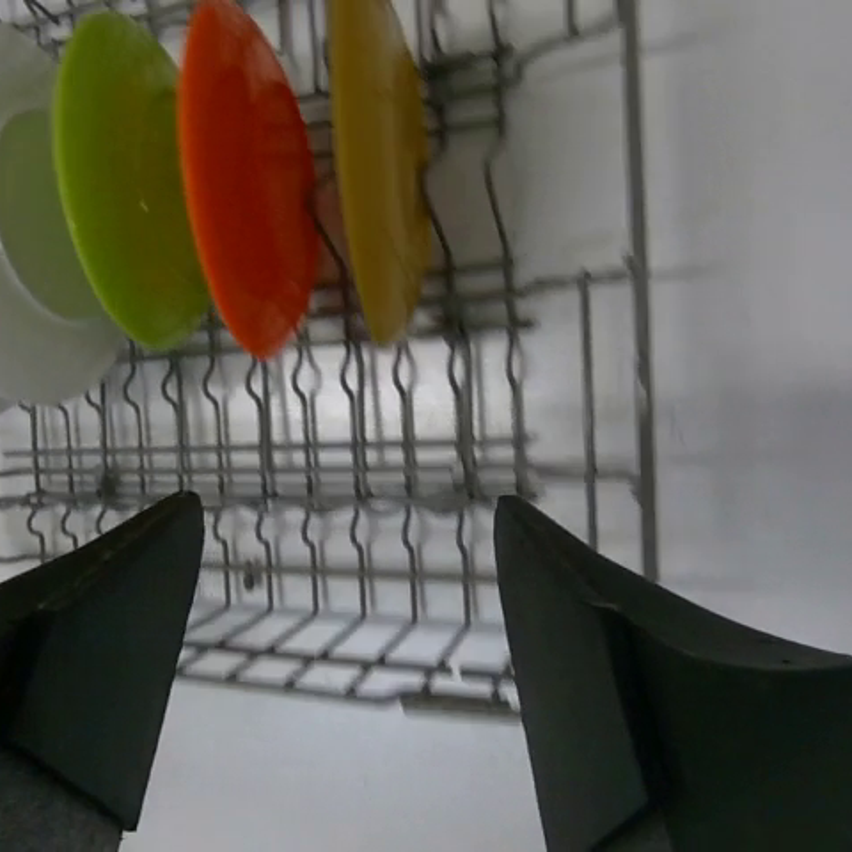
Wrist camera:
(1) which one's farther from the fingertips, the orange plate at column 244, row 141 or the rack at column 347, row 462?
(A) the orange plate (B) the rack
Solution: B
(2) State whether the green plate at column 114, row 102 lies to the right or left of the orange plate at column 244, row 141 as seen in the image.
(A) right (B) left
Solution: B
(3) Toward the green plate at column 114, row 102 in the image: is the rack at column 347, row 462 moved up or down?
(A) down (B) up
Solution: B
